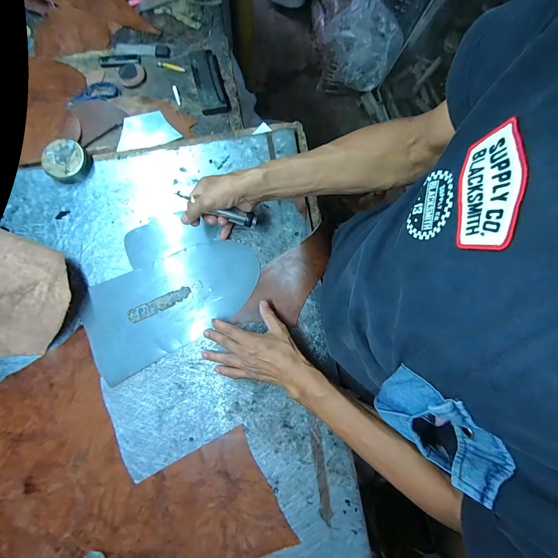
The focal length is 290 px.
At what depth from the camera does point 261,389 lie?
1.538 feet

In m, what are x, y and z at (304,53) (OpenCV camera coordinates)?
(0.145, -1.302, 1.644)

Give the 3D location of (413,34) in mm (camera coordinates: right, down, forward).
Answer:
(628, -1143, 1335)

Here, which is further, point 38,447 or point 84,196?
point 84,196

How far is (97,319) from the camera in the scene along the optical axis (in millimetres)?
481

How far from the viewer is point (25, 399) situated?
461 millimetres

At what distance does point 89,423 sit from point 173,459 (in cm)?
14.8

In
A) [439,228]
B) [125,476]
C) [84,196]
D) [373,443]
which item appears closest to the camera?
[439,228]

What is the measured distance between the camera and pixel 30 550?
16.23 inches

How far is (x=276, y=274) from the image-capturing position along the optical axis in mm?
496

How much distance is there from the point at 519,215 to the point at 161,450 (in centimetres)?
53.0

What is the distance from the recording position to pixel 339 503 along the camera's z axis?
43.4 centimetres

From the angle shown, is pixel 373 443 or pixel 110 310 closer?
pixel 373 443

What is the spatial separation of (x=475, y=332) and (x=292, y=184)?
0.954 ft

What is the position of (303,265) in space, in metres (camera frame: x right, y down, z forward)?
(0.043, -0.024, 0.490)

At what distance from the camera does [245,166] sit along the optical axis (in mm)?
529

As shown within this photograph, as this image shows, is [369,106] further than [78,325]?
Yes

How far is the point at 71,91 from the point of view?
1.903ft

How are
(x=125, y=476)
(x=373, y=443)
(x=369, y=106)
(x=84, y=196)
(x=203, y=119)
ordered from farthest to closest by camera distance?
(x=369, y=106) → (x=203, y=119) → (x=84, y=196) → (x=125, y=476) → (x=373, y=443)

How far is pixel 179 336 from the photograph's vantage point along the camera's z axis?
48.0 cm

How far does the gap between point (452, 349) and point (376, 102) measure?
5.459ft

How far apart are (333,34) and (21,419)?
1894mm

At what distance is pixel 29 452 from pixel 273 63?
73.64 inches
